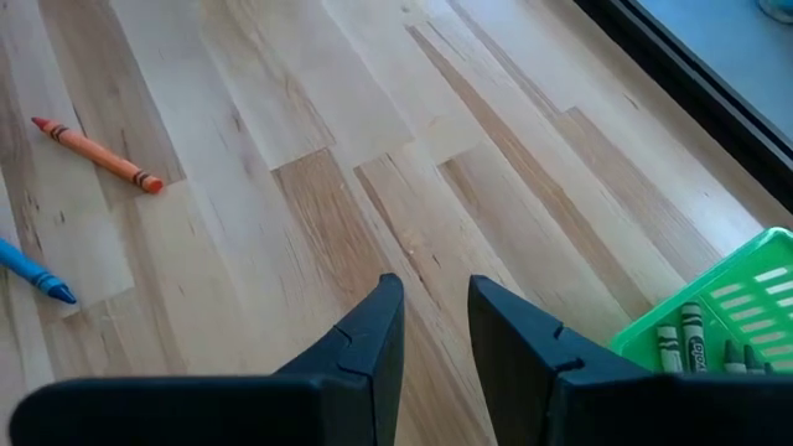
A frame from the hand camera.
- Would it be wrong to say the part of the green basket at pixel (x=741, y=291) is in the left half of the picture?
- yes
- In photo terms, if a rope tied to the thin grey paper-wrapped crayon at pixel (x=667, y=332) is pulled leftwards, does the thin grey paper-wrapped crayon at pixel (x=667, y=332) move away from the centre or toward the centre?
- toward the centre
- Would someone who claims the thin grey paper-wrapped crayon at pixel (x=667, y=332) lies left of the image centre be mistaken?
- yes
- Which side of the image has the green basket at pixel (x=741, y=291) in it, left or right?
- right
